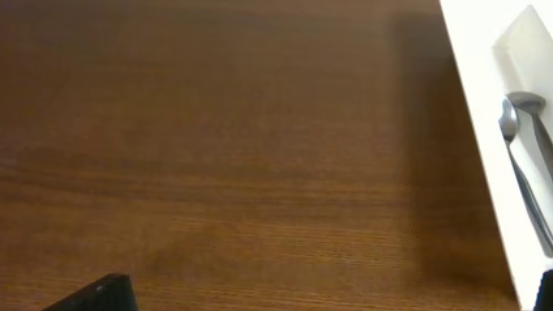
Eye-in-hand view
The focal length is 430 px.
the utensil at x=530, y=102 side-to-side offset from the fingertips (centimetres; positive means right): 16.1
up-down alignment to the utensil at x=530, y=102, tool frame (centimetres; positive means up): -5.3
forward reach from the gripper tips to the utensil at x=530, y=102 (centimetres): 26.7
